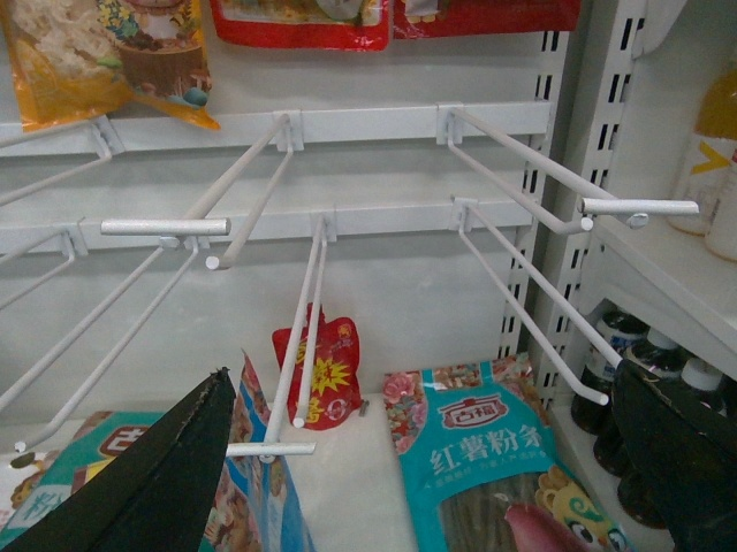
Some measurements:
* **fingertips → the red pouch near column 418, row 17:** 380 mm
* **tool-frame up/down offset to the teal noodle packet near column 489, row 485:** down 332 mm
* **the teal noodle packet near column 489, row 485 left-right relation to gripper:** right
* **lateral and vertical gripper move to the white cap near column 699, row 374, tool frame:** right 291 mm, down 218 mm
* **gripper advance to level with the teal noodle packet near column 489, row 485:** 217 mm
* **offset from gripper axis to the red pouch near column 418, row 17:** right 27 mm, up 69 mm
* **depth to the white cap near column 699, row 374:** 428 mm
